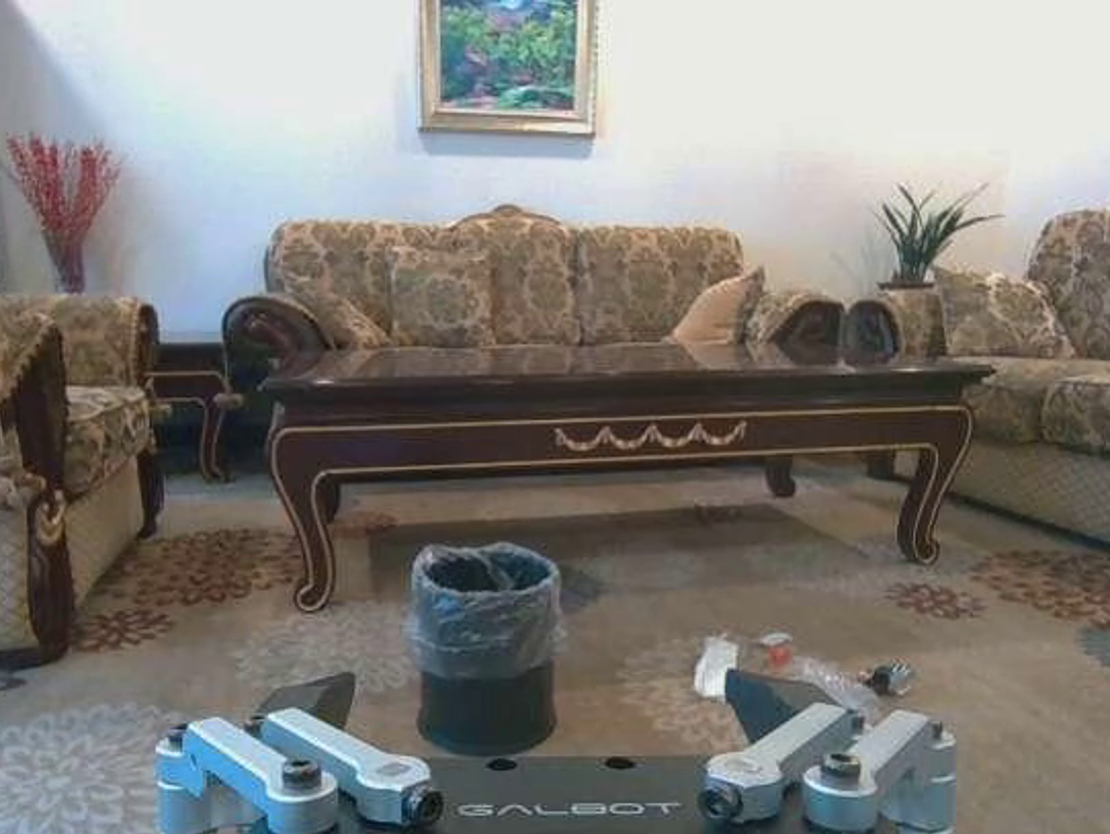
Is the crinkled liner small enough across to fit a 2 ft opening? yes
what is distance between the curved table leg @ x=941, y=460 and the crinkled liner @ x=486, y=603 4.6 ft
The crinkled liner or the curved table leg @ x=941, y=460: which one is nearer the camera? the crinkled liner
